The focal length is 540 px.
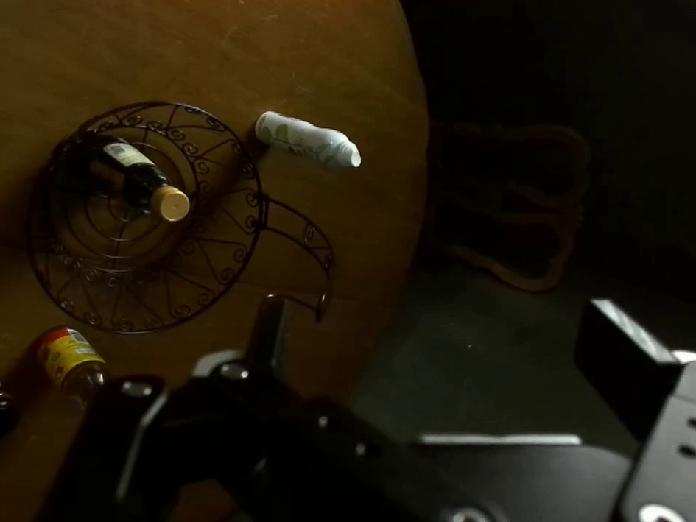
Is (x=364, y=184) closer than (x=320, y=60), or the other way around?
(x=320, y=60)

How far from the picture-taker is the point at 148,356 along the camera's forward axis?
85.5cm

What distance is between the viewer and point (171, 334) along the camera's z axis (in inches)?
34.35

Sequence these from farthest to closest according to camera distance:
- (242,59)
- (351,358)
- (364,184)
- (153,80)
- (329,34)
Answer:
(351,358) > (364,184) > (329,34) > (242,59) > (153,80)

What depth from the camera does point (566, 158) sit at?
146.0cm

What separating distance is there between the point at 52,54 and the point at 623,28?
3.652 feet

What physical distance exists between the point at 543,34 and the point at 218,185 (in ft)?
2.955

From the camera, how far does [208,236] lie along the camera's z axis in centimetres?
85.2

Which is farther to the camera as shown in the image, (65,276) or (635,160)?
(635,160)

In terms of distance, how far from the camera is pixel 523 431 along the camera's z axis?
4.183 ft

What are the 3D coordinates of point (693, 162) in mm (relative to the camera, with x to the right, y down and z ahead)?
(782, -224, 1260)

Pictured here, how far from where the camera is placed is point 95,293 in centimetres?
75.3

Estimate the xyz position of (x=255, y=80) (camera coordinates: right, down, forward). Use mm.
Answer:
(-140, -271, 809)

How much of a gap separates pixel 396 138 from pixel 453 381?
0.674m

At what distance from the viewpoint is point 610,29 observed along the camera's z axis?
1193 mm

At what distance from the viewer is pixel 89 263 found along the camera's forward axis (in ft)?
2.402

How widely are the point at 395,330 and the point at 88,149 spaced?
1.090 meters
